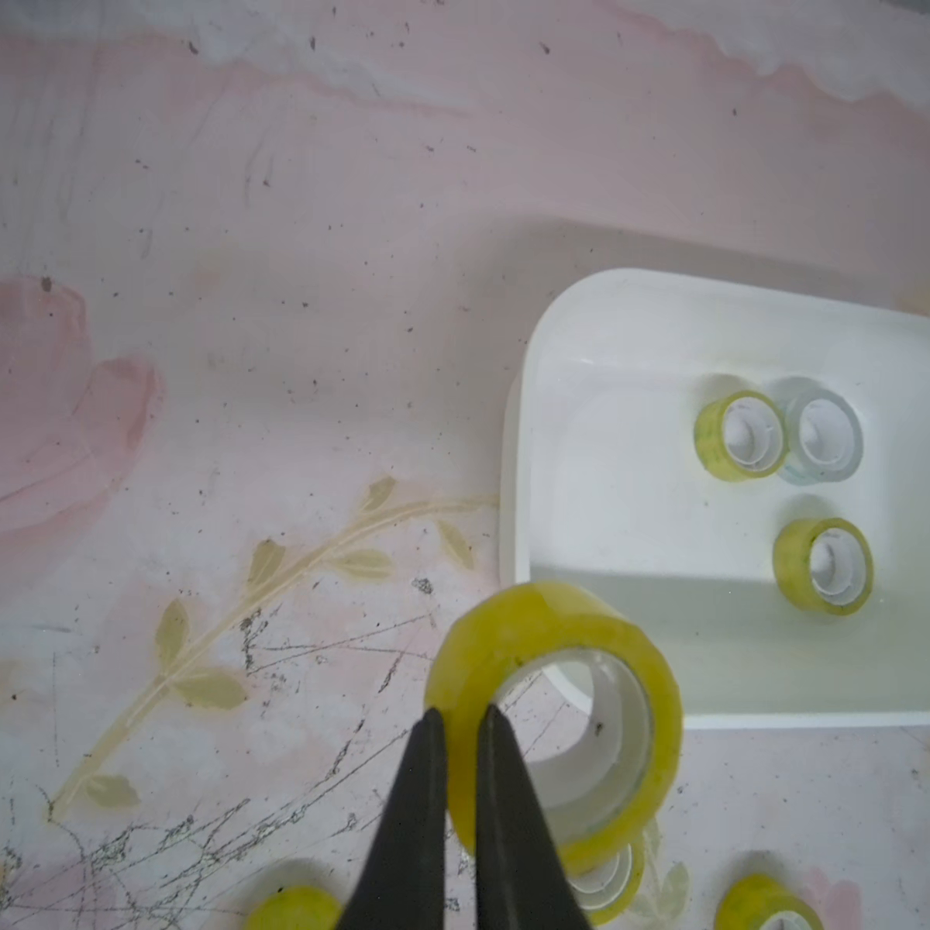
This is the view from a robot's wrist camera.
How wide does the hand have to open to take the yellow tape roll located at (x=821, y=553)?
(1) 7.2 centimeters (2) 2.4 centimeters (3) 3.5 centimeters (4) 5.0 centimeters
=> (4)
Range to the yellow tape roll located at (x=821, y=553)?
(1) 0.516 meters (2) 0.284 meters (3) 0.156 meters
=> (2)
